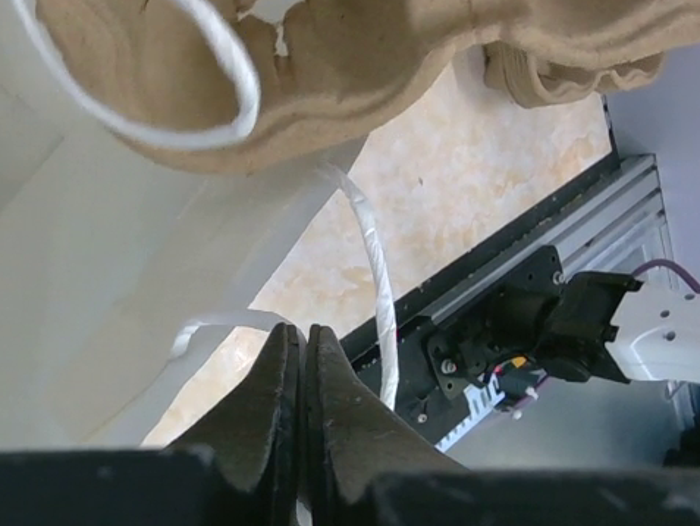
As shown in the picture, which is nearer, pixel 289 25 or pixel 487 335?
pixel 289 25

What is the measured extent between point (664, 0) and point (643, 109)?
67.2cm

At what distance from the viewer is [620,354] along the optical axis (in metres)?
0.498

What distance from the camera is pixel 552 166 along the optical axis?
685 millimetres

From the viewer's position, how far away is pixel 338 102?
18.2cm

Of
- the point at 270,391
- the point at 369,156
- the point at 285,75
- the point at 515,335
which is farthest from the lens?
the point at 515,335

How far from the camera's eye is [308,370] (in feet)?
0.363

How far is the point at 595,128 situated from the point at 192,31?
2.084 ft

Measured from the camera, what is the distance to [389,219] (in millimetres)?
558

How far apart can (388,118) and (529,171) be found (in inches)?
20.00

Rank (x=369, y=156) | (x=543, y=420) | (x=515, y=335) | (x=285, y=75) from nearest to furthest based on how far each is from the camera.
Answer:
(x=285, y=75) < (x=369, y=156) < (x=515, y=335) < (x=543, y=420)

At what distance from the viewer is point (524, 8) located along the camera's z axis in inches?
6.61

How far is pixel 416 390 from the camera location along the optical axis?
588mm

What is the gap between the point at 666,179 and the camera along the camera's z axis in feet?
2.620

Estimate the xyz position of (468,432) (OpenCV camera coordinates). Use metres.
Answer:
(0.116, 0.167, 0.639)

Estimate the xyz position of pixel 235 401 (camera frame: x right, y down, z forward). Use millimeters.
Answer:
(-17, 20, 91)

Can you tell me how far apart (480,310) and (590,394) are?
9.06 inches

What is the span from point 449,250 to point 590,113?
0.837ft

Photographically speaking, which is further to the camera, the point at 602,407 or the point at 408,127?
the point at 602,407

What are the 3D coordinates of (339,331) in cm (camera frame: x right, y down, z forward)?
(-1.0, 5.8, 53.8)

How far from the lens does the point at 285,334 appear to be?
13.2 centimetres

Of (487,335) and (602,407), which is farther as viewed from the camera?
(602,407)

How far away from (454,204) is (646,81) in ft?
0.778
